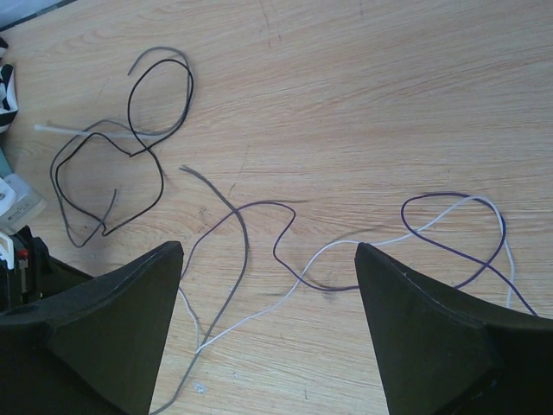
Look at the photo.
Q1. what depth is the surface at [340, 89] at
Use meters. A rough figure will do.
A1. Roughly 0.33 m from the viewpoint.

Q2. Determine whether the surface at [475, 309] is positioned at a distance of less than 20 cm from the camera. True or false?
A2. true

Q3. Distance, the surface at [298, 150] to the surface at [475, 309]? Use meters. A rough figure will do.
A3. 0.28 m or so.

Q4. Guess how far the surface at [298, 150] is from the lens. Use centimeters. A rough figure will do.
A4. Its depth is about 34 cm.

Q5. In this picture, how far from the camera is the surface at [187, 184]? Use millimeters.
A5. The camera is 391 mm from the surface at [187, 184].

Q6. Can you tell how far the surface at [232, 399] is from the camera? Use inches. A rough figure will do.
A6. Looks like 13 in.

